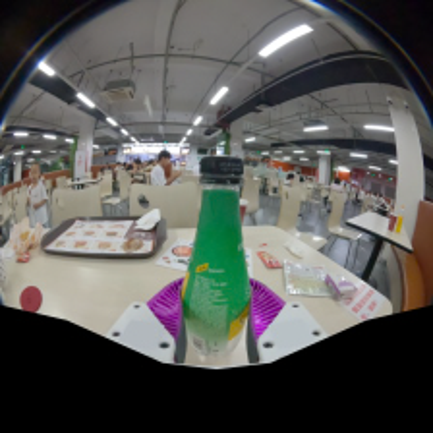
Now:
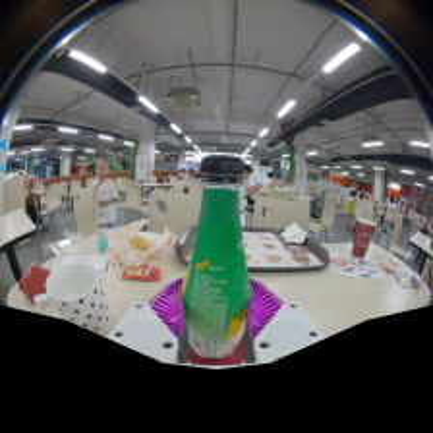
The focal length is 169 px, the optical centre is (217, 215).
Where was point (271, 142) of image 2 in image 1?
[207, 130]
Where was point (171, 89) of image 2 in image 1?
[107, 83]
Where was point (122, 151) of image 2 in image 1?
[64, 149]
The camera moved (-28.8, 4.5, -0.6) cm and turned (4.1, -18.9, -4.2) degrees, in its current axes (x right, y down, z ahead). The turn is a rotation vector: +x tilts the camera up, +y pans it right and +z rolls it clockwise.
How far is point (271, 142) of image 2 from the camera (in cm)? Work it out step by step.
Same point in image 1: (207, 130)
Lens distortion: too large to triangulate
Estimated depth ≈ 636.8 cm
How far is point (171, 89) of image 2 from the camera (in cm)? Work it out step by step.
Same point in image 1: (107, 83)
Lens distortion: too large to triangulate
Estimated depth ≈ 328.8 cm
